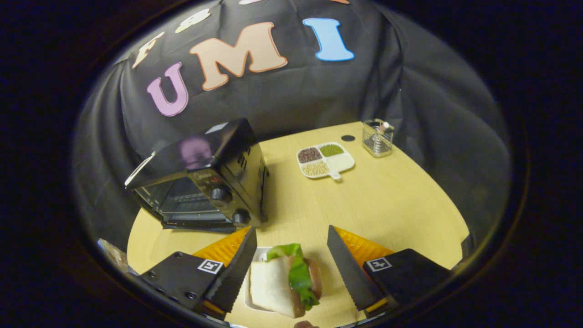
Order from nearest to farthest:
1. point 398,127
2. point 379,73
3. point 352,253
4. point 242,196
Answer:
point 352,253 → point 242,196 → point 379,73 → point 398,127

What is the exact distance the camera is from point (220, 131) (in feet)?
0.916

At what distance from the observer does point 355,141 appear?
0.470m

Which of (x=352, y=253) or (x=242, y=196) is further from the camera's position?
(x=242, y=196)

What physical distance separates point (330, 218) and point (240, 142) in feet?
0.814

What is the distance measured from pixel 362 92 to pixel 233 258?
0.708m

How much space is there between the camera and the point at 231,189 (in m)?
0.205

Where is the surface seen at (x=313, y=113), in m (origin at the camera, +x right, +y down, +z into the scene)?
(0.078, -0.271, 0.585)

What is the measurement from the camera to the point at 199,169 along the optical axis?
0.173 m

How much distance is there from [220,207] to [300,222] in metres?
0.161

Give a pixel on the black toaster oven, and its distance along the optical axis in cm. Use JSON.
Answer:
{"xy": [204, 178], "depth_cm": 18.3}

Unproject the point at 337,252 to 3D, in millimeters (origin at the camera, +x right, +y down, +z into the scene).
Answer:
(37, 81, 106)

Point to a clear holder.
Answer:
(378,138)

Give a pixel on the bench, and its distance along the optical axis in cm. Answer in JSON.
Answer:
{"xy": [386, 205], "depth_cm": 27.3}

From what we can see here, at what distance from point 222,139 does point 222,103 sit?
44.4cm

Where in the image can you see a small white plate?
[250, 291]

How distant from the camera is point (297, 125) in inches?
24.53

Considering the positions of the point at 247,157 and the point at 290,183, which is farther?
the point at 290,183

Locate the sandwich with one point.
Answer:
(284, 284)

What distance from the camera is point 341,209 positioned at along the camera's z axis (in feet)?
0.954

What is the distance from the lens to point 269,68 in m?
0.440

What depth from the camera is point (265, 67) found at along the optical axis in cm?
43.6
